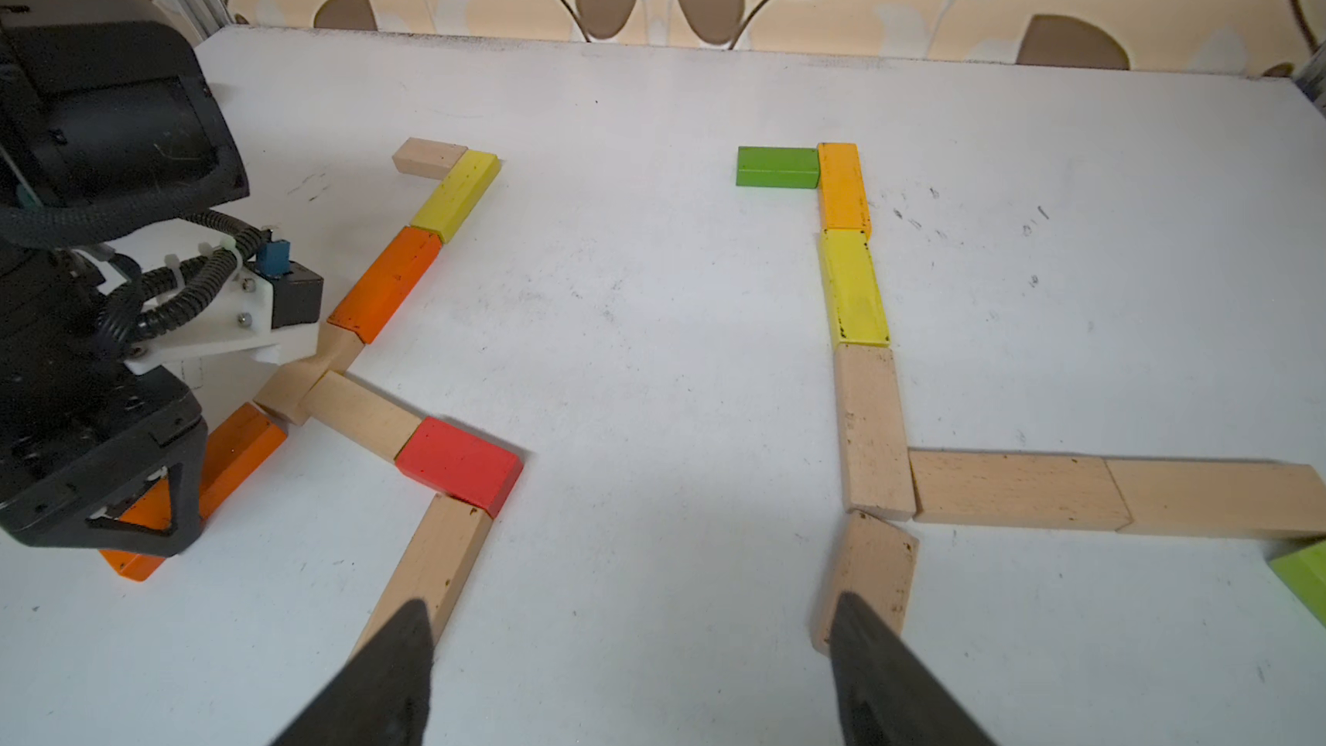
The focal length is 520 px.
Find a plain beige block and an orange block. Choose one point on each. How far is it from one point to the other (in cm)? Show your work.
Plain beige block: pixel (995, 489), depth ≈ 25.7 cm
Orange block: pixel (407, 257), depth ≈ 38.0 cm
Difference in the image plane ≈ 36.0 cm
Depth difference = 38.0 - 25.7 = 12.3 cm
Straight-line distance = sqrt(difference in the image plane^2 + depth difference^2) = sqrt(36.0^2 + 12.3^2) = 38.0 cm
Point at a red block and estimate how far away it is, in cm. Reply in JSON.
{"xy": [448, 460], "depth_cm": 28.1}
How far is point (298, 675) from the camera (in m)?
0.24
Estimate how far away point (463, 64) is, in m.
0.58
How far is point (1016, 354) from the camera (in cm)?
31.0
